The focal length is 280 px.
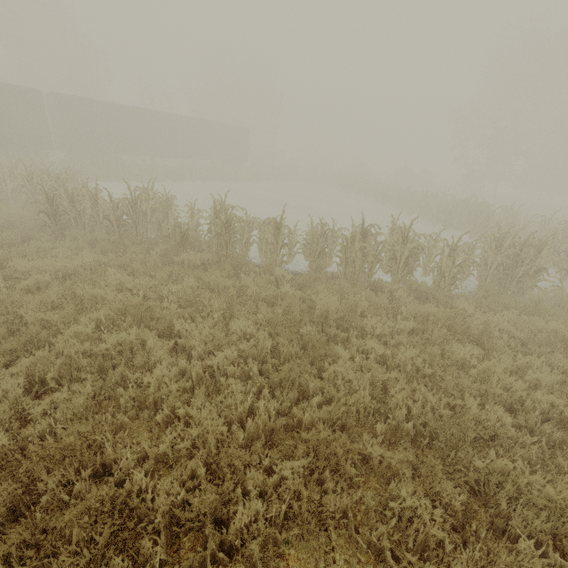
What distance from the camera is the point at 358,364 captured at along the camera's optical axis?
4.77 m

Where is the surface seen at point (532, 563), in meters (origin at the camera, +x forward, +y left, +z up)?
(2.39, -2.09, -2.35)

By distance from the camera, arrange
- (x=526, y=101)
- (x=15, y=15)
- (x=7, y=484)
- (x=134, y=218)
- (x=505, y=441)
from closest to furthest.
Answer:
(x=7, y=484) < (x=505, y=441) < (x=134, y=218) < (x=526, y=101) < (x=15, y=15)

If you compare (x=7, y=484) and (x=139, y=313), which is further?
(x=139, y=313)

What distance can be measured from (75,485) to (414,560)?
3.03 meters

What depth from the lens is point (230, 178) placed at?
31719 mm

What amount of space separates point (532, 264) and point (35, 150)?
96.2 feet

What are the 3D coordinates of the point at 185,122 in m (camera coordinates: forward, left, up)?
(27.47, 9.57, 15.58)

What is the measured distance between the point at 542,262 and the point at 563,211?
101 ft

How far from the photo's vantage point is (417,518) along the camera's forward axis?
2.64 meters

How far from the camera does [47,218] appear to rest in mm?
9469

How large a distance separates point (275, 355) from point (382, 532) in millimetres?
2532

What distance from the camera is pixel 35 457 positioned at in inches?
98.3

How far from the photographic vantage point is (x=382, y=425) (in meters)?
3.57

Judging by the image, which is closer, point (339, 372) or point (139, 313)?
point (339, 372)

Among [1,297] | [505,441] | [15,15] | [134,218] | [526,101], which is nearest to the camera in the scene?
[505,441]

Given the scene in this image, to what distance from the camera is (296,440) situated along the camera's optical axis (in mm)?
3365

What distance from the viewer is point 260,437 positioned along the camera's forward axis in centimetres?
340

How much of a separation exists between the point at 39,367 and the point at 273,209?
18034 mm

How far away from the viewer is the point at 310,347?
14.5 feet

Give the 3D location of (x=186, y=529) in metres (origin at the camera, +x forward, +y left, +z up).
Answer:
(2.41, 0.82, -2.08)

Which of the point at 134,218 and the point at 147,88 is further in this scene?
the point at 147,88
